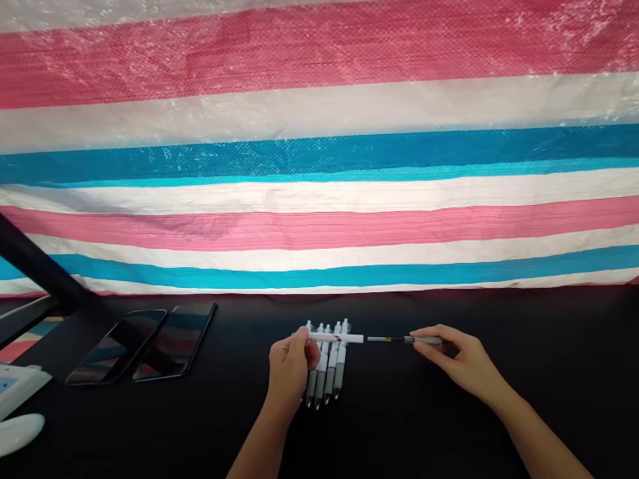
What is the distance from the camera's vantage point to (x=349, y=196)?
33.6 centimetres

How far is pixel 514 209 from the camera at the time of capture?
32.6cm

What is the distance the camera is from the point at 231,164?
1.028 feet

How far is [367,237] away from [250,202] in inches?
6.77

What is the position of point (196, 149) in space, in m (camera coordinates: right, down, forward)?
(-0.134, -0.133, 0.313)

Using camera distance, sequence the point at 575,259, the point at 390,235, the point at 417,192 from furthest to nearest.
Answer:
the point at 575,259 > the point at 390,235 > the point at 417,192

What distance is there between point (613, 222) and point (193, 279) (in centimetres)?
67.8

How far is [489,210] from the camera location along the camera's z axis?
0.329 m

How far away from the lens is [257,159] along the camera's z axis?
30.2 cm

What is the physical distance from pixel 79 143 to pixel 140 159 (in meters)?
0.065

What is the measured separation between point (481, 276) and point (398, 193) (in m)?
0.270

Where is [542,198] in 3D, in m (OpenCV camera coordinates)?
(0.284, -0.069, 0.309)

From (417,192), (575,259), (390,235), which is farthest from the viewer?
(575,259)

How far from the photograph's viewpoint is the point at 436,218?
1.122 ft

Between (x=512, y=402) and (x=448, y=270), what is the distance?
22.1 cm

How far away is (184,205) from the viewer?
0.404 metres

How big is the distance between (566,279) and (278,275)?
512 mm

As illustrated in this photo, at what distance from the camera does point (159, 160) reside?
0.332m

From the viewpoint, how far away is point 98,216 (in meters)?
0.416

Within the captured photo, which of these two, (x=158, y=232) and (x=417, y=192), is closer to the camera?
(x=417, y=192)

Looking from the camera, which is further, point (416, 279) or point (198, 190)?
point (416, 279)

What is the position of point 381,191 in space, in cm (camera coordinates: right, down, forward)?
(7.7, -7.8, 32.3)

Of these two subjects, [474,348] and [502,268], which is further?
[502,268]
